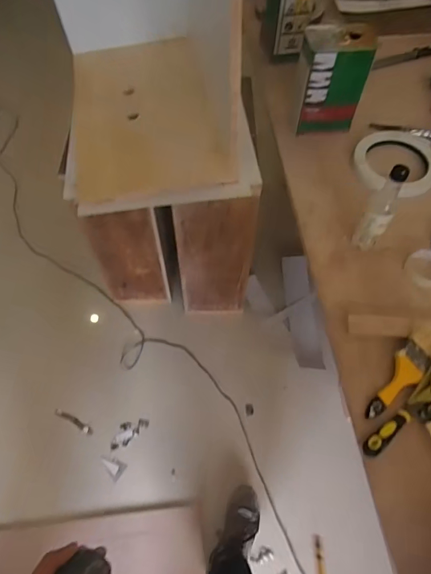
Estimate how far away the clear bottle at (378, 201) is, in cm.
80.0
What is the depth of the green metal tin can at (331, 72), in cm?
99.0
